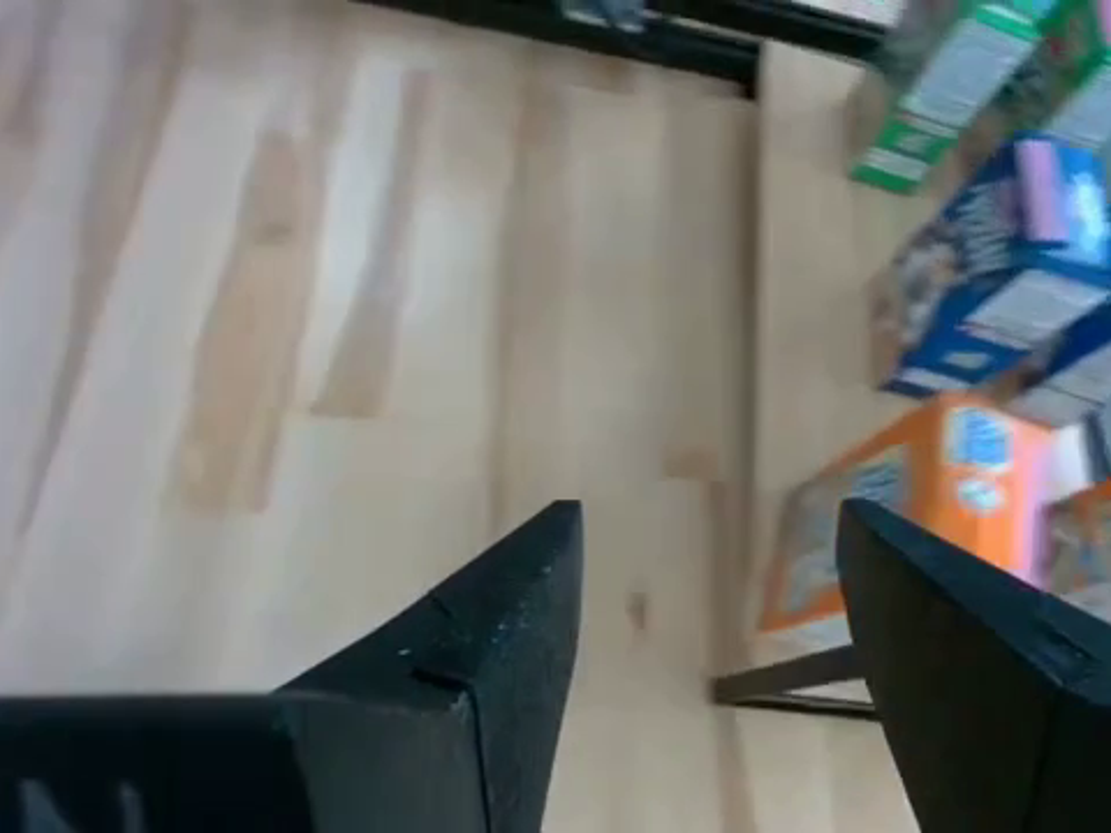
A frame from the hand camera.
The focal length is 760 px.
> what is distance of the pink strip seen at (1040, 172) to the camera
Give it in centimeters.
approximately 31 cm
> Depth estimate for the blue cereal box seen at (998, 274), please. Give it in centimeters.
approximately 31 cm
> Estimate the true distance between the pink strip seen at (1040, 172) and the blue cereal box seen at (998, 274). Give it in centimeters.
approximately 5 cm
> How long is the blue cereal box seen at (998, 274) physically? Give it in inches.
approximately 5 in
